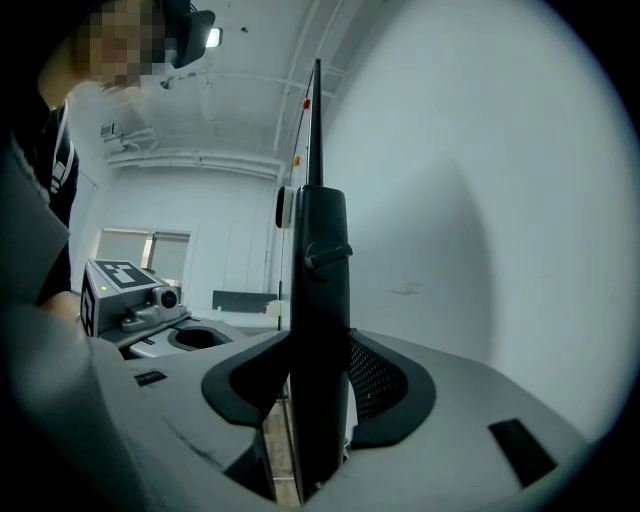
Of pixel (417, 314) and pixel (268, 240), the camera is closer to pixel (417, 314).
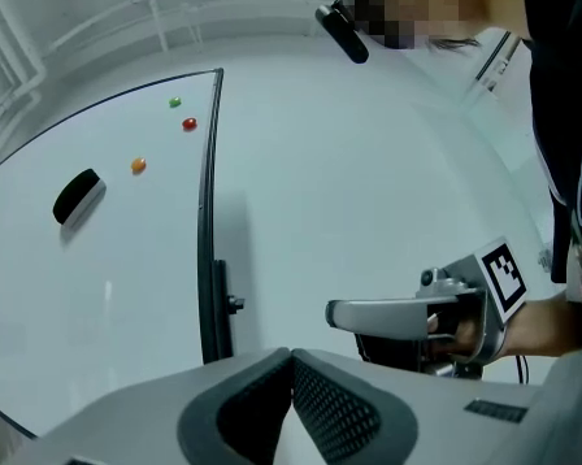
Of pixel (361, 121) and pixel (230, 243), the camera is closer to pixel (230, 243).
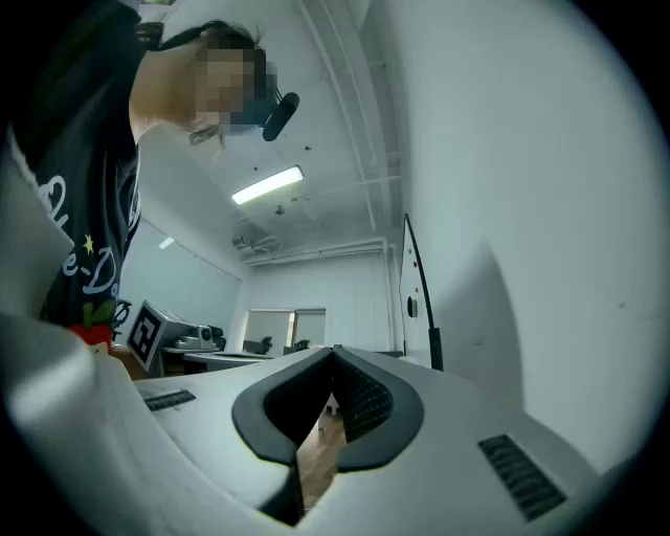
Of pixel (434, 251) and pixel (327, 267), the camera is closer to pixel (434, 251).
